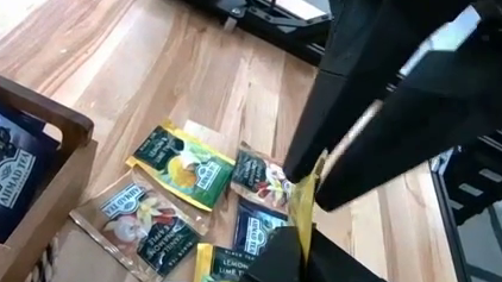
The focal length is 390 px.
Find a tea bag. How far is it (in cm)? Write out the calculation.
Pixel: (146, 232)
Endpoints: (105, 190), (181, 259)
Span in the image = √((181 − 105)² + (259 − 190)²) = 103 px
True span ≈ 7.3 cm
Depth = focal length × true span ÷ span in the image = 390 × 7.3 ÷ 103 = 27.6 cm
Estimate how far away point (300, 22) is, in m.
0.50
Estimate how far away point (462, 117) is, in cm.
11.1
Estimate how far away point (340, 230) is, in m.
0.37
